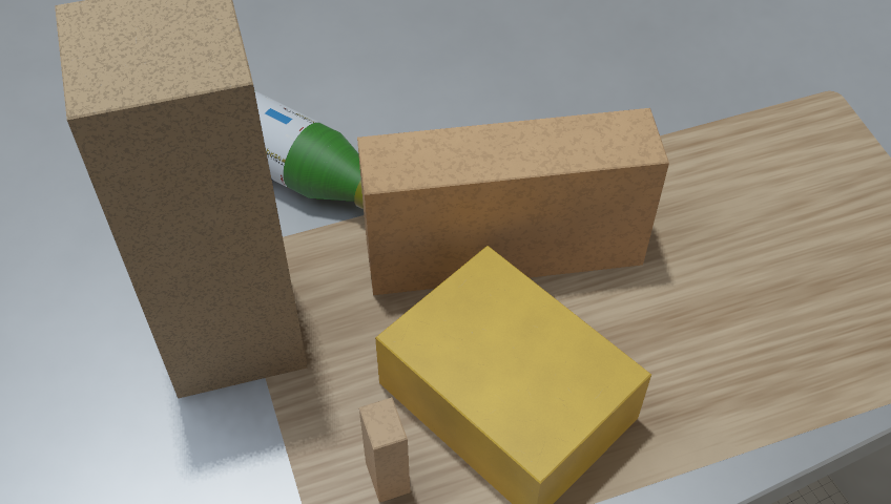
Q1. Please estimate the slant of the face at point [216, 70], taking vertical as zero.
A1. 90°.

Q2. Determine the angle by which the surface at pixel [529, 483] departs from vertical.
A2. 0°.

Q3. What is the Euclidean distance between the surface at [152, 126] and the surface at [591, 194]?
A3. 28.6cm.

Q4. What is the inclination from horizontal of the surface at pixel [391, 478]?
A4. 90°.

